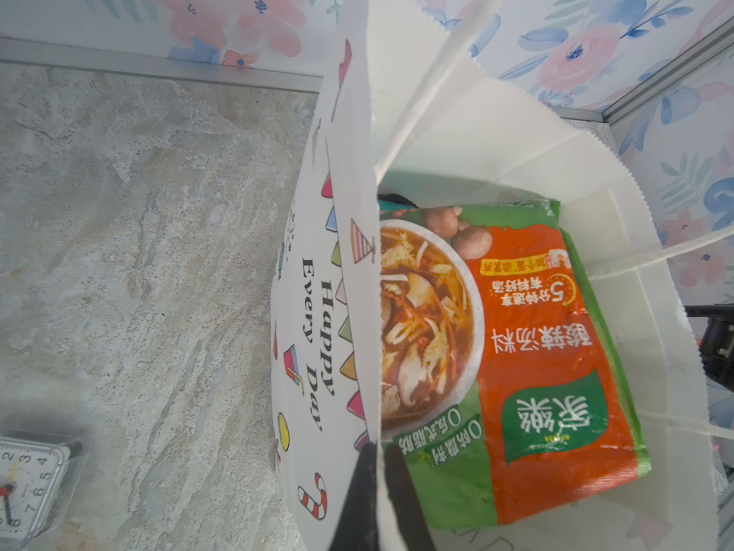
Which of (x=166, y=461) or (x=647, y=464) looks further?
(x=166, y=461)

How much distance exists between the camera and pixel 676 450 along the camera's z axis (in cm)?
12.7

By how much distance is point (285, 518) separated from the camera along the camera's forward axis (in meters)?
0.29

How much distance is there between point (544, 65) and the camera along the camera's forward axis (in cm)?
50.8

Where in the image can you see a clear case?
(4,481)

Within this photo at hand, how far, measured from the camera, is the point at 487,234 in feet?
0.52

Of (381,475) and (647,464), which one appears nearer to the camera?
(381,475)

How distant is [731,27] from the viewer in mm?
497

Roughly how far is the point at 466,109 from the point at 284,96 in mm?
324

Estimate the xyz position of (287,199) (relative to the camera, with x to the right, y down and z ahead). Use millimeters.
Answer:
(-90, -80, 361)

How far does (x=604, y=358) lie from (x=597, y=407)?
21 mm

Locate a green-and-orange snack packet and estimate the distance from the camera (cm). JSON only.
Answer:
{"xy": [538, 363], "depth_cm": 13.4}

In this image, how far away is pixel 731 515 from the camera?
0.50 meters

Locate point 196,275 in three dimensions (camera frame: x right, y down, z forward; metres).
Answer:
(-0.166, 0.000, 0.314)

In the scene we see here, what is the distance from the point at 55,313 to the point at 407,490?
0.34m

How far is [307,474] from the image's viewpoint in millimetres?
156

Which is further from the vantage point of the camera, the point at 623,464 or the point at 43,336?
the point at 43,336

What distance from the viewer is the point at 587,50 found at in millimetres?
499

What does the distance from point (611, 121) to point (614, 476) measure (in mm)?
841
